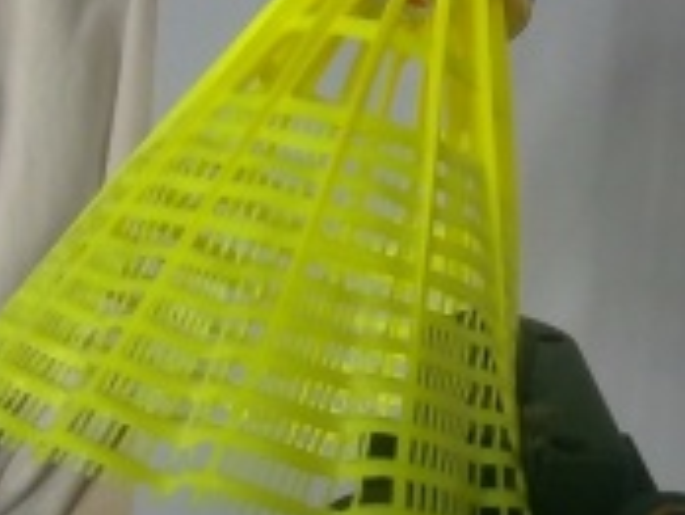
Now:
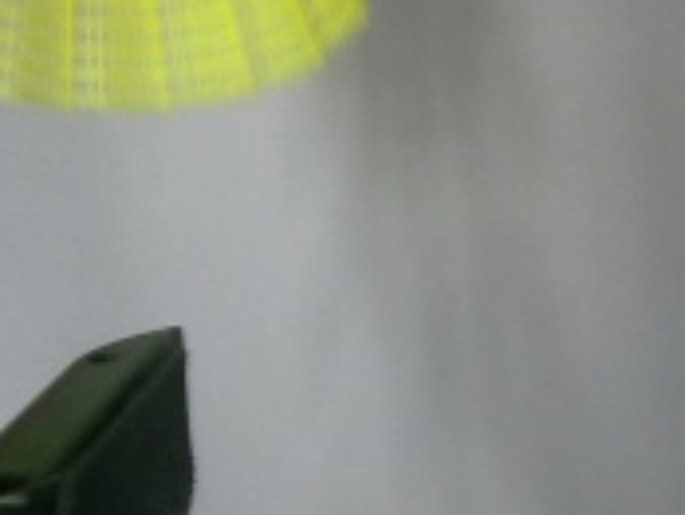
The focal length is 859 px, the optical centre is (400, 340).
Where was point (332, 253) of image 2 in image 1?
[555, 276]
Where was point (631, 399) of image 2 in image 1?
out of view
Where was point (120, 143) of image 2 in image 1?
hidden
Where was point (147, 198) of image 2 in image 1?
hidden
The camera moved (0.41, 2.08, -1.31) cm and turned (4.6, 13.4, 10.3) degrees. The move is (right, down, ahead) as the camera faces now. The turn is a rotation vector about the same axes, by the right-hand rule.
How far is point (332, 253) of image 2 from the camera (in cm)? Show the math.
Same point in image 1: (555, 276)
Lens distortion: small
Corrected for the turn = (555, 276) rotated by (-4.6, -13.4, -10.3) degrees = (346, 337)
Parallax in y = 337 - 253 = 84 px
Pixels from centre = 337 - 340 = -3 px
Depth = (focal length * move down - pixels from centre * move ahead) / parallax = (859 * 2.08 - (-3) * (-1.31)) / 84 = (1786.72 - 3.93) / 84 = 1782.79 / 84 = 21.2 cm
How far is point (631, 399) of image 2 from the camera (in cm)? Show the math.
Same point in image 1: out of view, so can't triangulate
Estimated depth ≈ 20.8 cm
